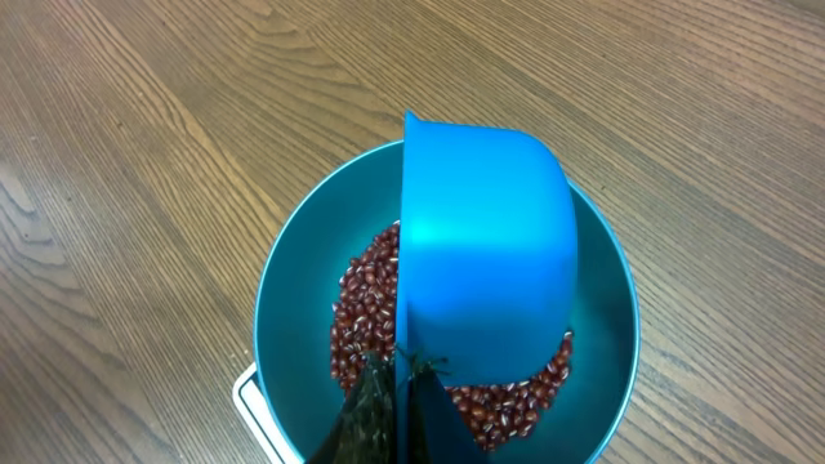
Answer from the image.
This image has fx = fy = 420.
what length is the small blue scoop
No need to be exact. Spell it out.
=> seven centimetres
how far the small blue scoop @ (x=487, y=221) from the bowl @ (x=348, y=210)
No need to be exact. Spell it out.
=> fifteen centimetres
